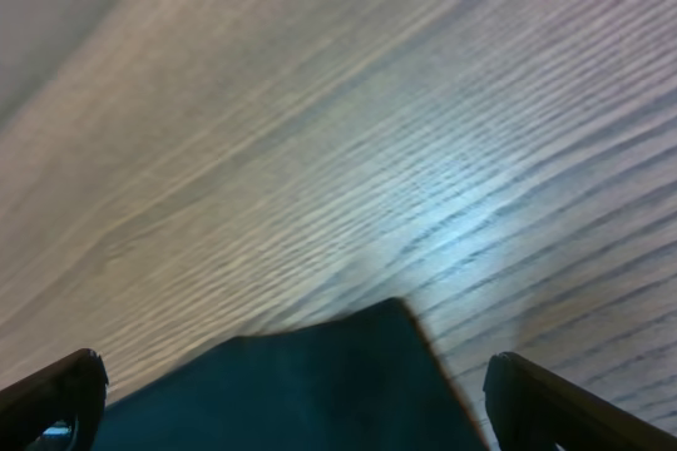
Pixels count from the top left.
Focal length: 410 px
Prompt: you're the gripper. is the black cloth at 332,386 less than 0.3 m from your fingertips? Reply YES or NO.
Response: YES

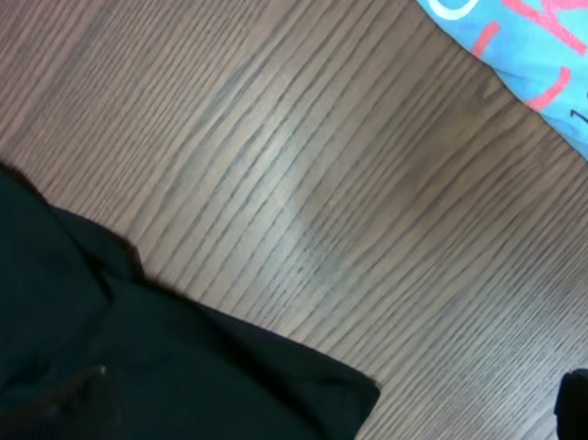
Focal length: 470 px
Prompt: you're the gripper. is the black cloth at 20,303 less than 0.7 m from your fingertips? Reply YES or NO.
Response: YES

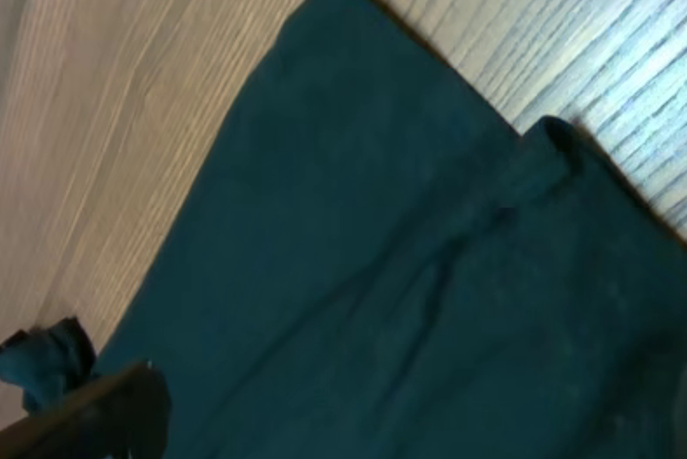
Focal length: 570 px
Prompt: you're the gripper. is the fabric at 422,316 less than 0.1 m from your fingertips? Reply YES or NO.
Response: NO

